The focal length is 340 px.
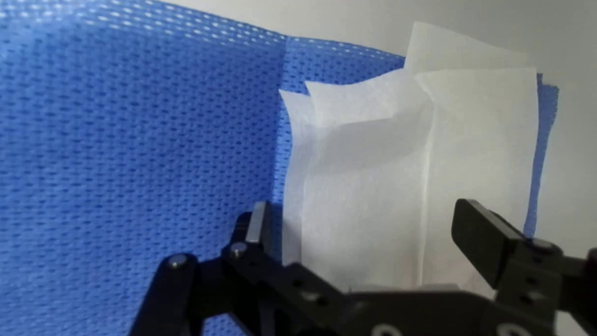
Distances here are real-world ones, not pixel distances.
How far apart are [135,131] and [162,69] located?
28 mm

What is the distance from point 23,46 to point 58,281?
9.2 cm

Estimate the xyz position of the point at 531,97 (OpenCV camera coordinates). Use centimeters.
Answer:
(14.9, -4.5, 21.7)

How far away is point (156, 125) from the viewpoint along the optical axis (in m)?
0.14

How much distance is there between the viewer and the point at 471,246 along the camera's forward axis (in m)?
0.14

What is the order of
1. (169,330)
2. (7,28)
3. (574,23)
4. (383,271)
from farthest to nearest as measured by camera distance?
(574,23), (383,271), (7,28), (169,330)

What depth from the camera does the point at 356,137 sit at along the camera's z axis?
17.2 cm

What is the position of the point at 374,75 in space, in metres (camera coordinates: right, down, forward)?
(0.040, -0.049, 0.177)

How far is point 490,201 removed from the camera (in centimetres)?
21.7

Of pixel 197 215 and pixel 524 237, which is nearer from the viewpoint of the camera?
pixel 524 237

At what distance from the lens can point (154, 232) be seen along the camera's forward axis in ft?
0.49

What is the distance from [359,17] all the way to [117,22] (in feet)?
0.36

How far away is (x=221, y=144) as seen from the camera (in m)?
0.15

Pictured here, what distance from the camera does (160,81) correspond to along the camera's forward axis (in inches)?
5.48

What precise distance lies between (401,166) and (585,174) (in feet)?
0.52

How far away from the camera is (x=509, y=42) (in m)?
0.20

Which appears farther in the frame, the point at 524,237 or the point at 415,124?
the point at 415,124

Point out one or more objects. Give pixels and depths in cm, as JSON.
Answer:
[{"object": "whitish napkin", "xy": [368, 190], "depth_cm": 18.2}]
